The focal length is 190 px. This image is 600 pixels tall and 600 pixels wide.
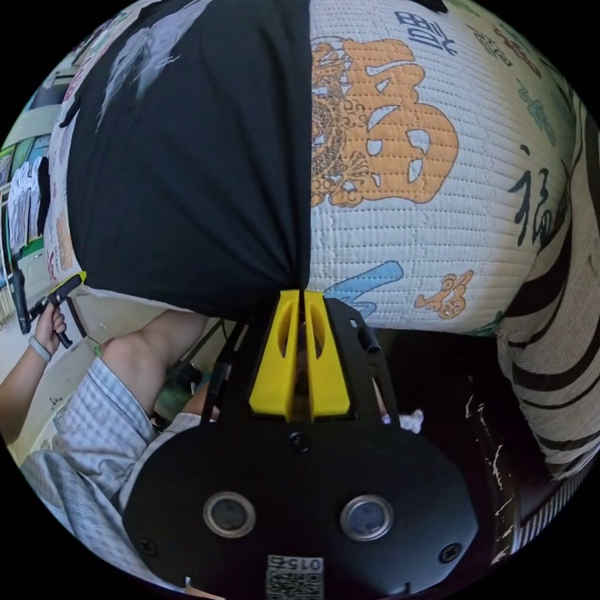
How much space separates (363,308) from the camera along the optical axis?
0.172 meters

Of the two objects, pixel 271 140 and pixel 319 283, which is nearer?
pixel 271 140

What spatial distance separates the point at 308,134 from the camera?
106 mm

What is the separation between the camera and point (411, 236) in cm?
12.7

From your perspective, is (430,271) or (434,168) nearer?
(434,168)

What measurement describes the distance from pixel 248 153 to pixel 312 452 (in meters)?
0.170

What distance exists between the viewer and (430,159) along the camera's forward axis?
9.7 cm

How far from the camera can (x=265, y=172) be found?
121mm

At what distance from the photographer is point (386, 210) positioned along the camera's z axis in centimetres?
12.3

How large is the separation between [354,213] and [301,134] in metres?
0.071

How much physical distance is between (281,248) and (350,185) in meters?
0.073

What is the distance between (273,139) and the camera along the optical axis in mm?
107

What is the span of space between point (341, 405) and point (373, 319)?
136 mm

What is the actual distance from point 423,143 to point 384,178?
0.045 meters

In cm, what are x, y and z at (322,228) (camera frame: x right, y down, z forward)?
(1.7, -5.4, 13.8)

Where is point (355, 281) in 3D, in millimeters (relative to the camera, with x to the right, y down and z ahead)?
(47, -15, 157)

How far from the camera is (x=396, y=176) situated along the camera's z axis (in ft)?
0.358

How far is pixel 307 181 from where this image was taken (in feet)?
0.405

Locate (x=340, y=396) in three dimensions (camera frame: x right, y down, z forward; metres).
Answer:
(0.014, 0.034, 0.062)

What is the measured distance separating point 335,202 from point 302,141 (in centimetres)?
5.2

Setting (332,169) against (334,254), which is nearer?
(332,169)
